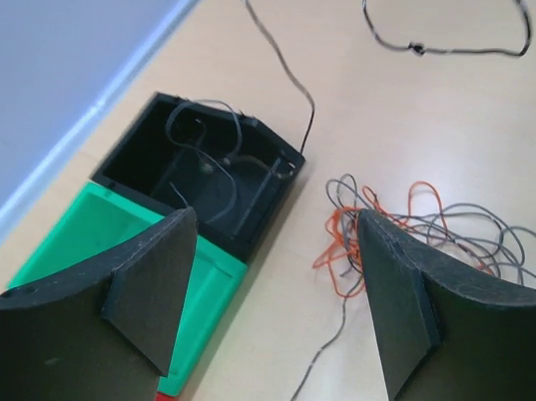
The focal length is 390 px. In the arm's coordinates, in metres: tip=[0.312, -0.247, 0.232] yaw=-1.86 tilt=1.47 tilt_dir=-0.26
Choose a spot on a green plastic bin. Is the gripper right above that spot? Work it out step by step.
Green plastic bin: pixel (101, 219)
Going straight down, the gripper lands at: (356, 328)
Error right in the picture ~ -0.251 m
Error up in the picture ~ 0.115 m
Picture right, in the arm's axes = (cos(yaw), sin(yaw)) = (cos(-1.86), sin(-1.86)) = (-0.285, -0.958)
Picture up, in the arm's axes = (-sin(yaw), cos(yaw)) = (0.958, -0.285)
Move = error right * picture right + error up * picture up = -0.251 * (-0.285, -0.958) + 0.115 * (0.958, -0.285) = (0.182, 0.208) m
Goal = tip + move = (0.312, -0.247) + (0.182, 0.208) = (0.494, -0.039) m
Length of the move = sqrt(0.182**2 + 0.208**2) = 0.276 m
Lined up (within 0.02 m)? 0.276 >= 0.02, so no
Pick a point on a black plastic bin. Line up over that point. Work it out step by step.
Black plastic bin: pixel (145, 163)
Going straight down, the gripper lands at: (356, 328)
Error right in the picture ~ -0.213 m
Error up in the picture ~ 0.180 m
Picture right, in the arm's axes = (cos(yaw), sin(yaw)) = (cos(-1.86), sin(-1.86)) = (-0.285, -0.958)
Picture up, in the arm's axes = (-sin(yaw), cos(yaw)) = (0.958, -0.285)
Move = error right * picture right + error up * picture up = -0.213 * (-0.285, -0.958) + 0.180 * (0.958, -0.285) = (0.233, 0.153) m
Goal = tip + move = (0.312, -0.247) + (0.233, 0.153) = (0.545, -0.094) m
Length of the move = sqrt(0.233**2 + 0.153**2) = 0.279 m
Already lined up (within 0.02 m)? 0.279 >= 0.02, so no
